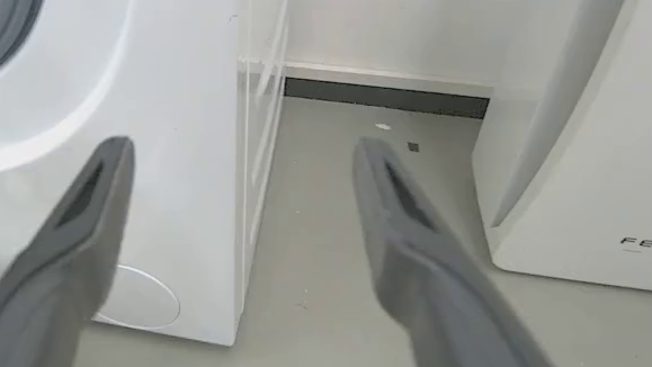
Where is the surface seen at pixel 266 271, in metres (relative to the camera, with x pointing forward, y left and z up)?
(0.718, 0.077, -0.111)

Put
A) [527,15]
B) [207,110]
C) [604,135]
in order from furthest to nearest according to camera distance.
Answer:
[527,15]
[604,135]
[207,110]

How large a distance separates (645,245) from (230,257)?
0.476 meters

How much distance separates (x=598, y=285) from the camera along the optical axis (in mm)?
766

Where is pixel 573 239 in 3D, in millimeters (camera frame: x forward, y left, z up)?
(693, -278, -61)

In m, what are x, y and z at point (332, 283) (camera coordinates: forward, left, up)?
(0.719, -0.006, -0.123)

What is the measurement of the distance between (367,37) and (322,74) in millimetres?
105

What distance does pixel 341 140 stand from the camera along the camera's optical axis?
92.9 centimetres

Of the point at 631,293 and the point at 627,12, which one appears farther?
the point at 631,293

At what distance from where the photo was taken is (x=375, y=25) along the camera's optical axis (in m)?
0.907

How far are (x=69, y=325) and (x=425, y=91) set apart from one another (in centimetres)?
94.3

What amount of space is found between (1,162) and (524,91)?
553 millimetres

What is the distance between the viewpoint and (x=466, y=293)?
8.3 cm

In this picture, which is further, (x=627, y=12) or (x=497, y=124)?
(x=497, y=124)

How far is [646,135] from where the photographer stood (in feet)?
1.872

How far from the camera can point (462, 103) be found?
3.237ft

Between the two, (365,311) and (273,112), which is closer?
(365,311)

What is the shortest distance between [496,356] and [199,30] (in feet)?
1.012

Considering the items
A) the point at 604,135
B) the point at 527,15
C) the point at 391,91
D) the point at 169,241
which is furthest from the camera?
the point at 391,91

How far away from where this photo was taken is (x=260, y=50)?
0.490 m

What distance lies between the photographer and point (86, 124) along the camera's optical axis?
1.315 ft

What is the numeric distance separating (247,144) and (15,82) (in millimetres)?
195

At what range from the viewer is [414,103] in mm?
998
